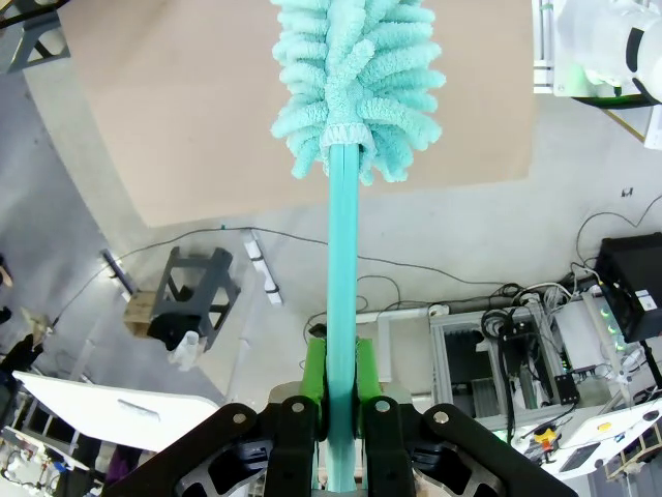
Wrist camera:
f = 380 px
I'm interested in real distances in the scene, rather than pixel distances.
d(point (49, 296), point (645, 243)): 13 feet
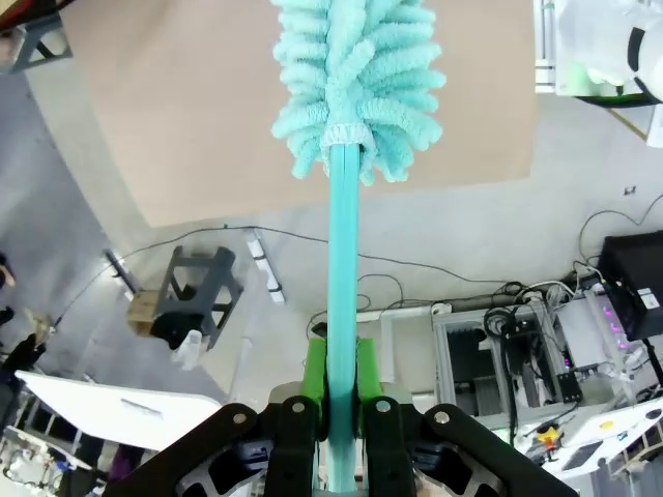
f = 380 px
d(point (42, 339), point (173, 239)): 7 feet
